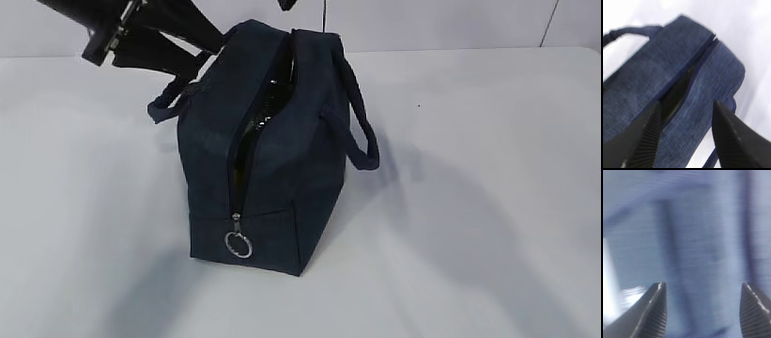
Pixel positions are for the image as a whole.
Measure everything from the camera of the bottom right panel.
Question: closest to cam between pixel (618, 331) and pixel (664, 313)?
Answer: The nearer one is pixel (618, 331).

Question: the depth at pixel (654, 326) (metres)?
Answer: It's roughly 0.096 metres from the lens.

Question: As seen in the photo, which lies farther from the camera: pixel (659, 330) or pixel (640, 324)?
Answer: I think pixel (659, 330).

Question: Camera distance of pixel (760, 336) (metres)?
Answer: About 0.087 metres.

